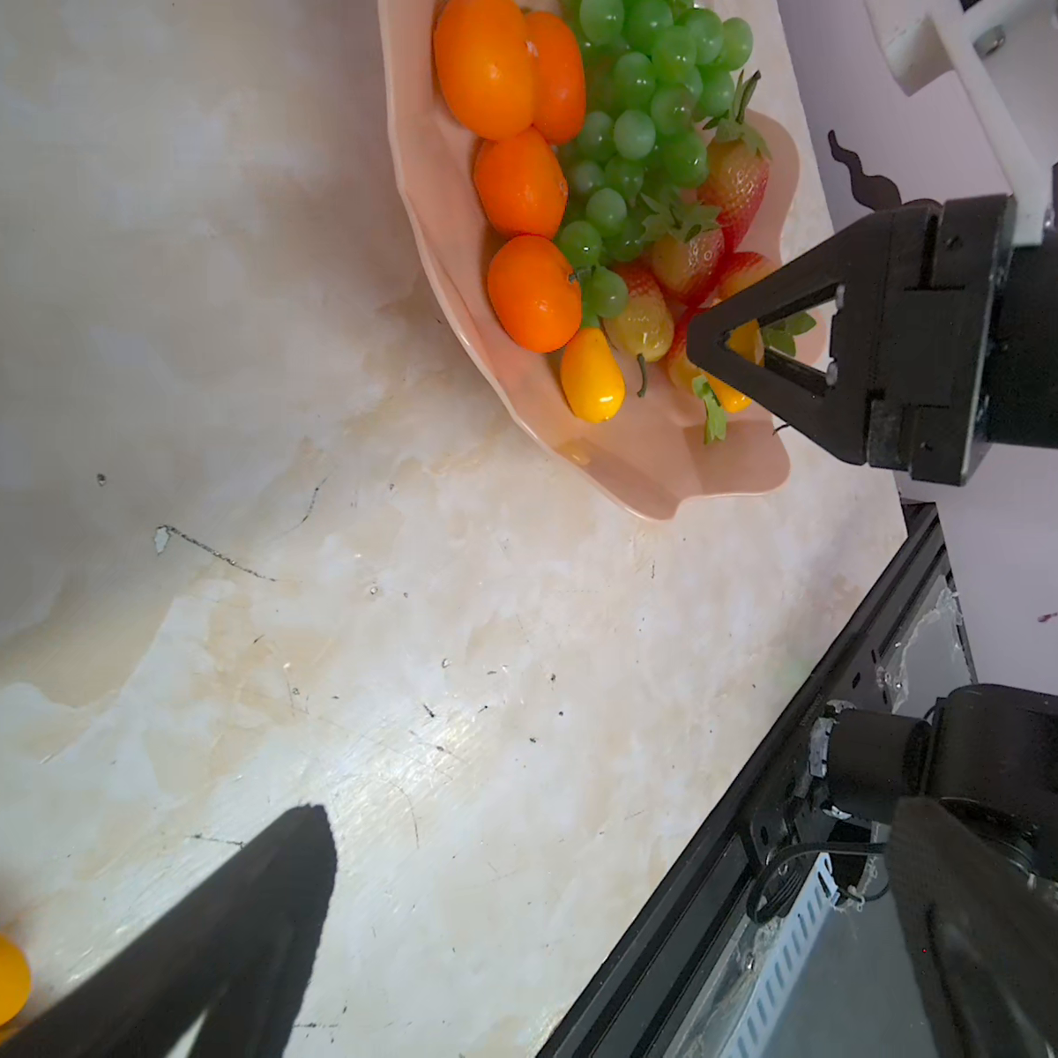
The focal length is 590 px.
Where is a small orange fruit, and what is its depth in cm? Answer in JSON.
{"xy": [535, 299], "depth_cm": 23.1}
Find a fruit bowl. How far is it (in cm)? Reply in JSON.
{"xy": [646, 457], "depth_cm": 26.7}
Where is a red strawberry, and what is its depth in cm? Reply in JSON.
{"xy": [640, 332], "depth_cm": 27.8}
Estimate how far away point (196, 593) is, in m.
0.18
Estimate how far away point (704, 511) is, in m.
0.35
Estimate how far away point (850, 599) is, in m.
0.48
